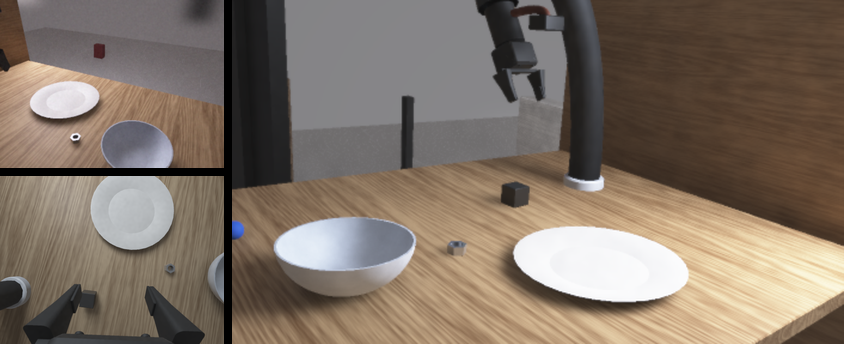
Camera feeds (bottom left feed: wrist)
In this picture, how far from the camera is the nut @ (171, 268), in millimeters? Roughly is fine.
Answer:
The z-distance from the camera to the nut @ (171, 268) is 326 mm.
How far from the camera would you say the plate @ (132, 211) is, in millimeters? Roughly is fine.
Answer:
The plate @ (132, 211) is at a depth of 339 mm.
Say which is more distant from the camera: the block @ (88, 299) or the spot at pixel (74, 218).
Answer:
Comparing the block @ (88, 299) with the spot at pixel (74, 218), the object at greater depth is the spot at pixel (74, 218).
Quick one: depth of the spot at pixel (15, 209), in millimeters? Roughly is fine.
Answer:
The camera is separated from the spot at pixel (15, 209) by 339 mm.
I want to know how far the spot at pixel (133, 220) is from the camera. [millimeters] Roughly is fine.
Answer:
Seen from the camera, the spot at pixel (133, 220) lies at a depth of 337 mm.
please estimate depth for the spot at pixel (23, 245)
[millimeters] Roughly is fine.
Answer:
The camera is separated from the spot at pixel (23, 245) by 331 mm.
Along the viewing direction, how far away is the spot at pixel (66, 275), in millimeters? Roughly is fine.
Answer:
In camera coordinates, the spot at pixel (66, 275) has a depth of 326 mm.
